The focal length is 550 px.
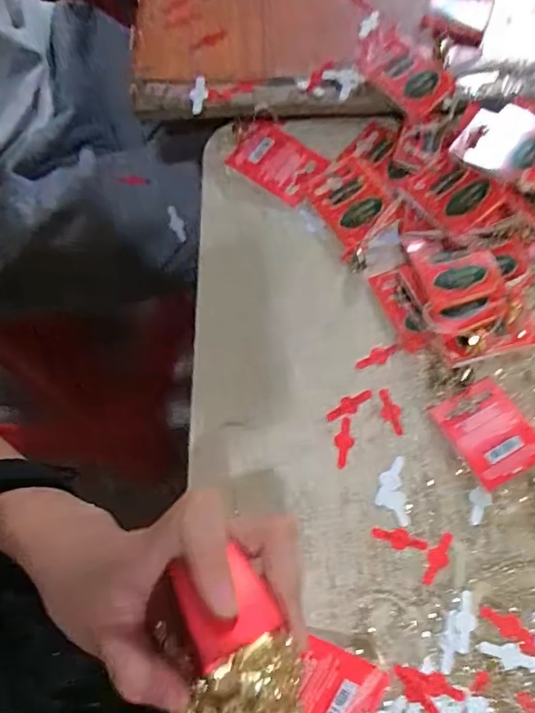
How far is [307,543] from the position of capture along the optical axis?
284 mm

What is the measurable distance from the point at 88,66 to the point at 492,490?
61.8 cm

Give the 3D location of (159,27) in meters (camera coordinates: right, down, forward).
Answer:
(-0.066, -0.224, 0.469)

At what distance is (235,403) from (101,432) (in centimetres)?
62.6

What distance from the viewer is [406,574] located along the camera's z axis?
0.266 m

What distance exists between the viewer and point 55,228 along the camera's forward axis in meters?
0.576

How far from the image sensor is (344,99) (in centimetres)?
41.3

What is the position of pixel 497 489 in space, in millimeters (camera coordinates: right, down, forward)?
(128, 74, 277)

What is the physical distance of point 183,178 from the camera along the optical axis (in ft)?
1.861

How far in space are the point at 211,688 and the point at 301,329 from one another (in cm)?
21.8

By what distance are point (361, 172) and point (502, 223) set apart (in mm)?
104

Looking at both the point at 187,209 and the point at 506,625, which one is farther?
the point at 187,209

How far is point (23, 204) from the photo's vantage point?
59.3 cm

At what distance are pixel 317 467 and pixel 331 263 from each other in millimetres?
135

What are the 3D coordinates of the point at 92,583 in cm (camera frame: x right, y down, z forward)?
(-7.1, 9.9, 23.5)

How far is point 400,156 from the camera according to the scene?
392 mm

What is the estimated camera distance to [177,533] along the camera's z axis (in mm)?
217

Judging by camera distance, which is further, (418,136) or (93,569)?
(418,136)

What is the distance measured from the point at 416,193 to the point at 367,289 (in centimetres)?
7.2

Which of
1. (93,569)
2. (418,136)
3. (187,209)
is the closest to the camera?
(93,569)

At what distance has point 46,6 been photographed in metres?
0.735

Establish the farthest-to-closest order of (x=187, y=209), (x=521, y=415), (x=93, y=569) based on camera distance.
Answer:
(x=187, y=209) → (x=521, y=415) → (x=93, y=569)
